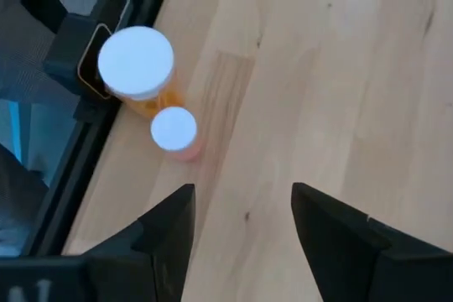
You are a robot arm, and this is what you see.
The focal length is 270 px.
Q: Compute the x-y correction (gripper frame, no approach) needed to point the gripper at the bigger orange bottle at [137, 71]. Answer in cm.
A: Move 6.1 cm to the left and 4.2 cm up.
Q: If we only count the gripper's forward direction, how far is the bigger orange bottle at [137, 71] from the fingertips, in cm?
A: About 7.1 cm, forward only.
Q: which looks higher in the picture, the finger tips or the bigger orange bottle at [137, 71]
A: In the picture, the bigger orange bottle at [137, 71] appears higher than the finger tips.
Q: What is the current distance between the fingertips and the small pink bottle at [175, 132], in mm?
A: About 68 mm straight-line.
